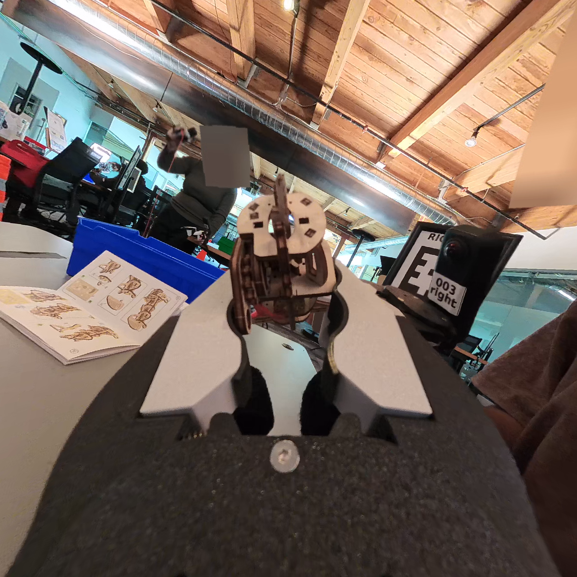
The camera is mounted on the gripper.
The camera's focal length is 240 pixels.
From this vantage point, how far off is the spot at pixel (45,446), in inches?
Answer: 6.2 in.
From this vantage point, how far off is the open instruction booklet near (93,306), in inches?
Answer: 13.4 in.
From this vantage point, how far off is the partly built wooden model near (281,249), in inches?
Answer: 3.7 in.
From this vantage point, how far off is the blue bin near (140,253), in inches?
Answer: 16.7 in.
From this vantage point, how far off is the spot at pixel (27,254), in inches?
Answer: 16.9 in.
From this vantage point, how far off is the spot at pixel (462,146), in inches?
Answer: 131.6 in.
